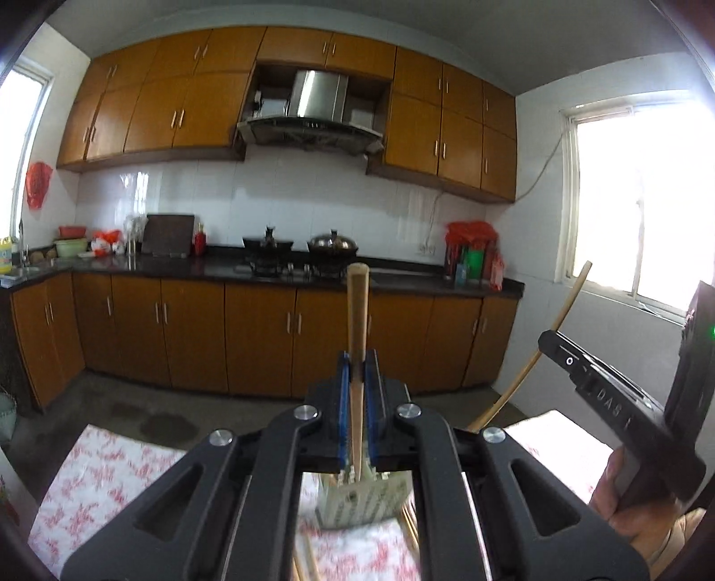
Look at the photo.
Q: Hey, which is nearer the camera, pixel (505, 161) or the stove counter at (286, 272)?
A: the stove counter at (286, 272)
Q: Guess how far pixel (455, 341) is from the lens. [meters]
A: about 1.71m
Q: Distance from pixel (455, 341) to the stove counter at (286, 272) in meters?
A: about 1.15m
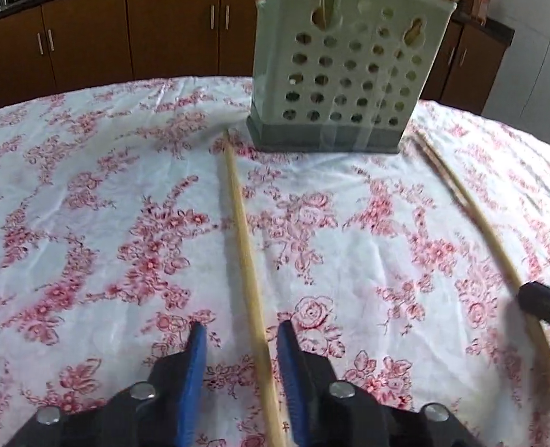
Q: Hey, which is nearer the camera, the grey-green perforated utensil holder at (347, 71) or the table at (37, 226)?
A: the table
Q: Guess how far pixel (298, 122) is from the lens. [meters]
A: about 0.22m
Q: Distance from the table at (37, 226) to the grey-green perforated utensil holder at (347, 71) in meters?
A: about 0.23m
